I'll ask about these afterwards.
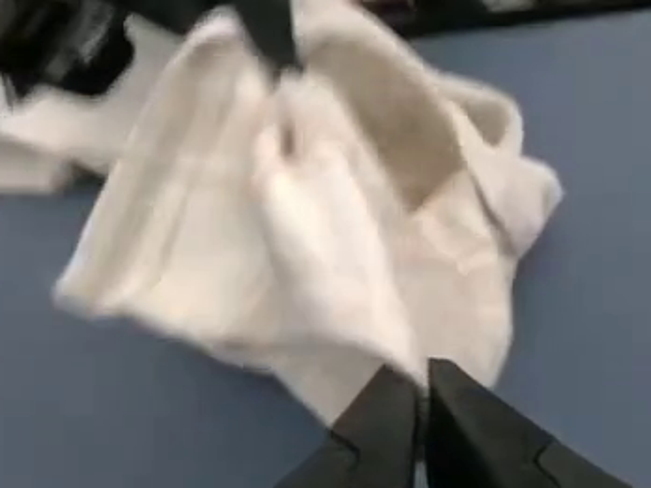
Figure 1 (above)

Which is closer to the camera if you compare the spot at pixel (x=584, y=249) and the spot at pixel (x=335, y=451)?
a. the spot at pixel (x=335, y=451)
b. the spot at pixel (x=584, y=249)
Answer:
a
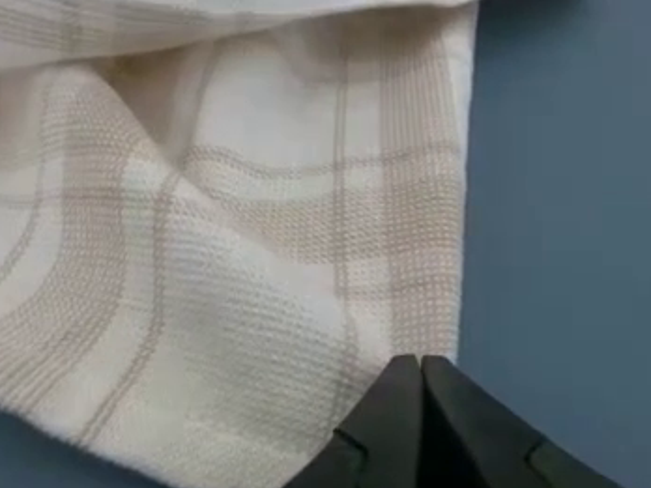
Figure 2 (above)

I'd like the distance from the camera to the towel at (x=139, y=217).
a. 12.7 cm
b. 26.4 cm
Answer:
a
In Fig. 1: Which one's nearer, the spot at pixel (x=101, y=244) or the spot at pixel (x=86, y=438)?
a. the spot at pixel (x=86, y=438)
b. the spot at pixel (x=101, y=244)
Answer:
b
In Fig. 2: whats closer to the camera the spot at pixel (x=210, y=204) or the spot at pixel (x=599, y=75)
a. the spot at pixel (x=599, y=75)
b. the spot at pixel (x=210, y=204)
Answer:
b
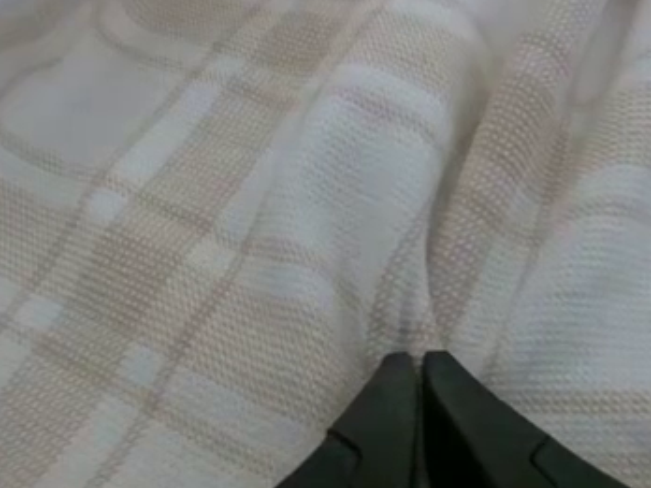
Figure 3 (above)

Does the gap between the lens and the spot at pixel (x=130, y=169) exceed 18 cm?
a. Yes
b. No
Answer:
b
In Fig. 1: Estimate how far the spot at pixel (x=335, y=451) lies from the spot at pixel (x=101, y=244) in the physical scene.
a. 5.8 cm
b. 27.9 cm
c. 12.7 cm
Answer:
c
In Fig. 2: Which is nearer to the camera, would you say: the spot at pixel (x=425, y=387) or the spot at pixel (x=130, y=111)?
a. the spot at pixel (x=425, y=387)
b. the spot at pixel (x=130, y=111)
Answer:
a
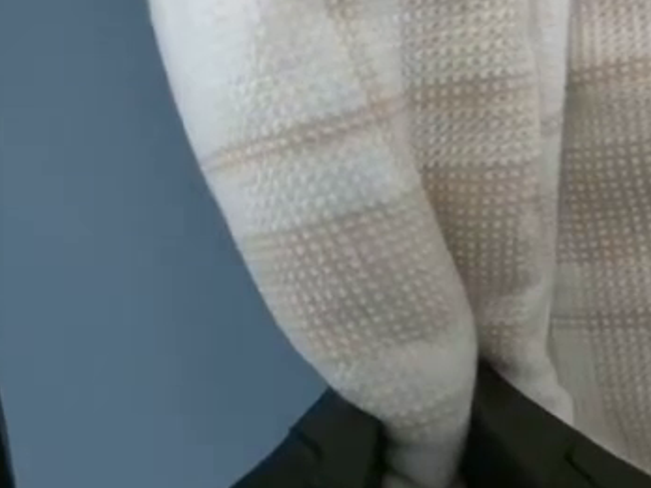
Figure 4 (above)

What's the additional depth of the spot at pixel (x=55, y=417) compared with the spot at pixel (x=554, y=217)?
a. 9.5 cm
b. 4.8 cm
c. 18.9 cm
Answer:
a
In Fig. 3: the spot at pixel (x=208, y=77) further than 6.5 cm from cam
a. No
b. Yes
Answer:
b
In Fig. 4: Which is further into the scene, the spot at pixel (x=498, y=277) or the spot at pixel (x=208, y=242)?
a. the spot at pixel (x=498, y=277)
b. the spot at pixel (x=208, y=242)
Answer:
b
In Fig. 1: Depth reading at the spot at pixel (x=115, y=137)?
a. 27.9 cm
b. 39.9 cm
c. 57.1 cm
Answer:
b
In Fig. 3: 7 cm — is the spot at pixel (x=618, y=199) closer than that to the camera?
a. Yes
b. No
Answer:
b
